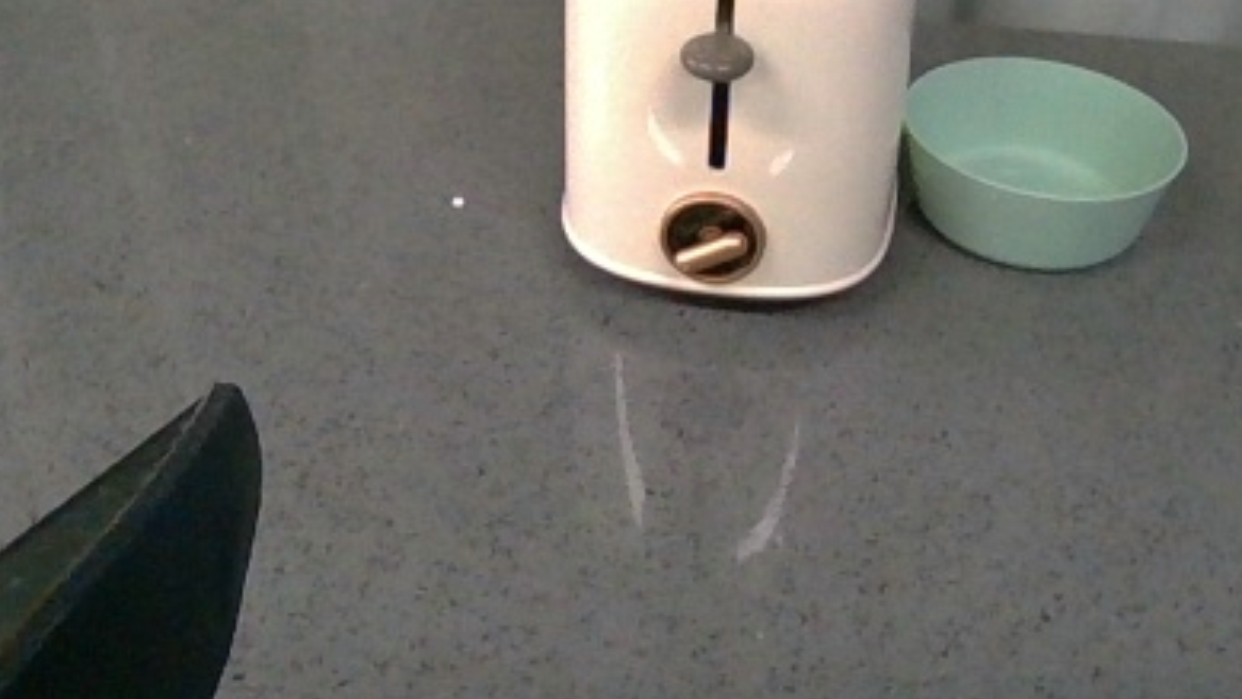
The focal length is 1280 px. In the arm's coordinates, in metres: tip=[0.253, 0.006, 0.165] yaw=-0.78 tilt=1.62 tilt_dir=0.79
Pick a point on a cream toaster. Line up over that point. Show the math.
Cream toaster: pixel (739, 43)
Going straight down, the gripper lands: below the picture
Gap right in the picture ~ 0.027 m
Gap up in the picture ~ 0.315 m
Picture right, in the arm's axes = (cos(yaw), sin(yaw)) = (cos(-0.78), sin(-0.78)) = (0.711, -0.703)
Picture up, in the arm's axes = (-sin(yaw), cos(yaw)) = (0.703, 0.711)
Move = gap right * picture right + gap up * picture up = 0.027 * (0.711, -0.703) + 0.315 * (0.703, 0.711) = (0.241, 0.205) m
New position = tip + move = (0.253, 0.006) + (0.241, 0.205) = (0.494, 0.211) m
Distance to move = sqrt(0.241**2 + 0.205**2) = 0.316 m
Lined up before the move (within 0.02 m)? 0.316 >= 0.02, so no
